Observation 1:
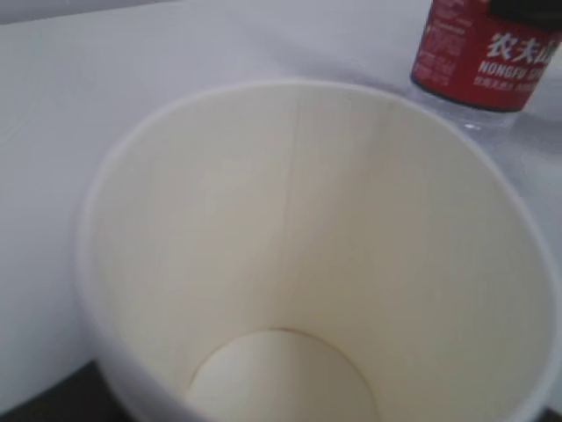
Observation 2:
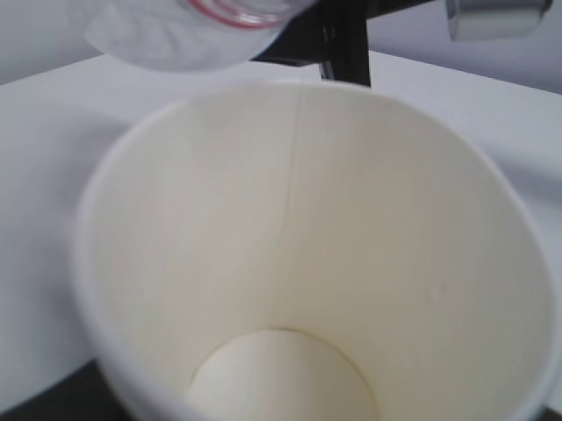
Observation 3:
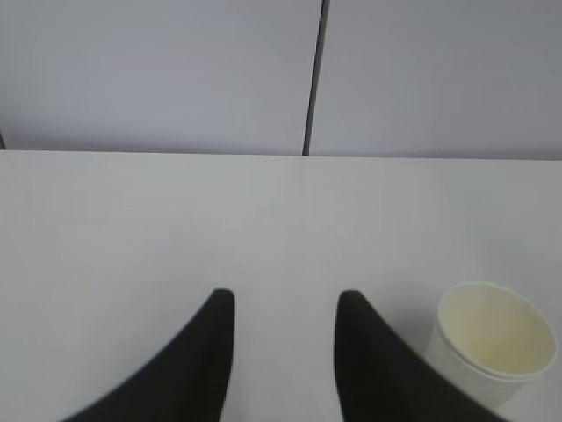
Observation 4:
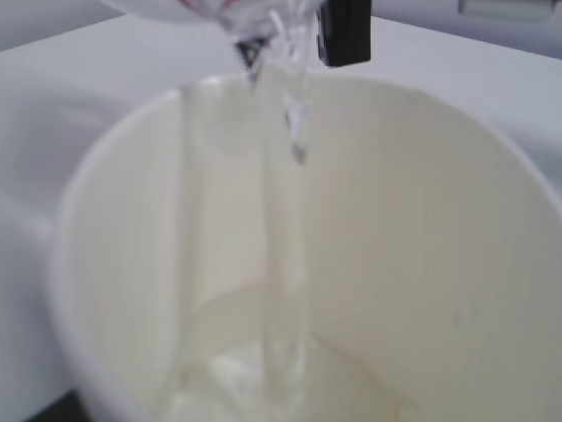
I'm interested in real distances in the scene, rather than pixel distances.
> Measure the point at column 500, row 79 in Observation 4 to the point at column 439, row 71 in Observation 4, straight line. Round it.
About 6 cm, straight-line.
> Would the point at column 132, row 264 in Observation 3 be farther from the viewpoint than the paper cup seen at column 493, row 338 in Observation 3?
Yes.
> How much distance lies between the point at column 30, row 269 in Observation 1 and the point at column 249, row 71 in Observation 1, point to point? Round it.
I'd say 21 cm.
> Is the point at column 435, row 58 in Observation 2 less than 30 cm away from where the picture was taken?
No.
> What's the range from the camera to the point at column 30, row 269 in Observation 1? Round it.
The depth is 16 cm.
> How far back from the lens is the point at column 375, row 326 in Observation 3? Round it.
That's 10 cm.
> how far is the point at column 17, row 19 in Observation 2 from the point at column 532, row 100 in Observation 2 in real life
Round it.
Roughly 52 cm in a straight line.
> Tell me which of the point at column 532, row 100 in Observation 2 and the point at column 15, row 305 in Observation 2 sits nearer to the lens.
The closer one is the point at column 15, row 305 in Observation 2.
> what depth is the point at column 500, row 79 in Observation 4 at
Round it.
About 46 cm.
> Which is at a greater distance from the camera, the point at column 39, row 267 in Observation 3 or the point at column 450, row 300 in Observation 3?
It would be the point at column 39, row 267 in Observation 3.
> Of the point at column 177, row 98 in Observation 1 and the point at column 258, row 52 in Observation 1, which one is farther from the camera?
The point at column 258, row 52 in Observation 1, by depth.
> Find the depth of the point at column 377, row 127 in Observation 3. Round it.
Estimated at 56 cm.
